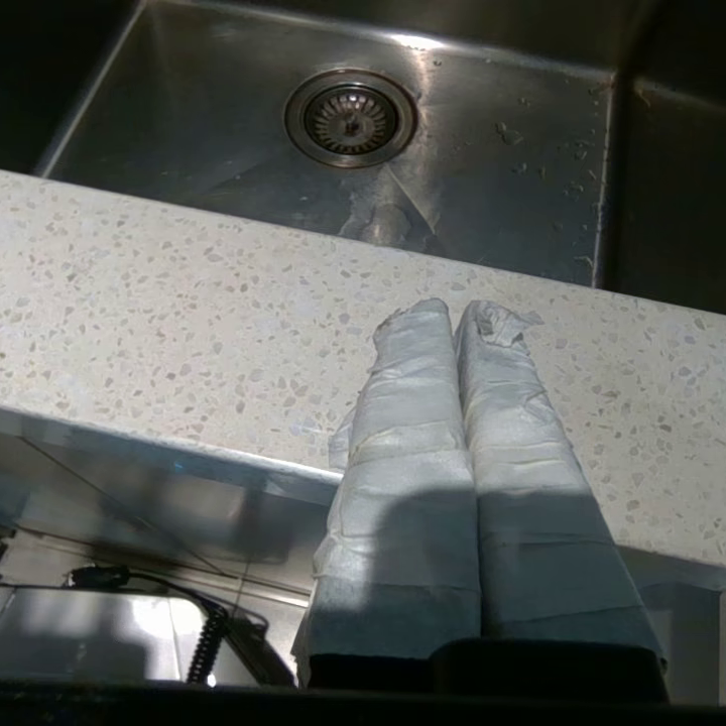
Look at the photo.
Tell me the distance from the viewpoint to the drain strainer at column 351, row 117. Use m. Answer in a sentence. Along the camera's viewing axis, the drain strainer at column 351, row 117 is 0.58 m out.
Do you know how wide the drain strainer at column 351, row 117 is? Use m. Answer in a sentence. Side to side, the width of the drain strainer at column 351, row 117 is about 0.12 m.
